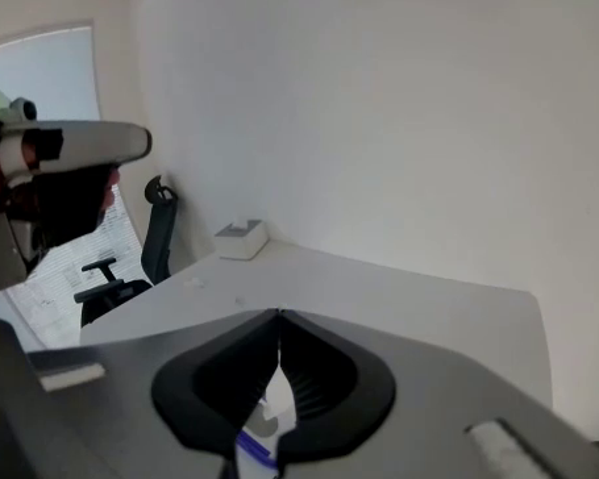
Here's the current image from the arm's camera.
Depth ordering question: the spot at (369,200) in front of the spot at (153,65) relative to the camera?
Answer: yes
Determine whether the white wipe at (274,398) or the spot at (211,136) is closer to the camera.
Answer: the white wipe at (274,398)
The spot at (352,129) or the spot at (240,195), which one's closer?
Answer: the spot at (352,129)
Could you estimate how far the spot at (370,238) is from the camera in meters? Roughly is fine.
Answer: 0.42 m
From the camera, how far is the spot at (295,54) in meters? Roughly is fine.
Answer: 0.30 m
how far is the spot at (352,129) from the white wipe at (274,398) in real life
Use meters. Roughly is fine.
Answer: 0.44 m
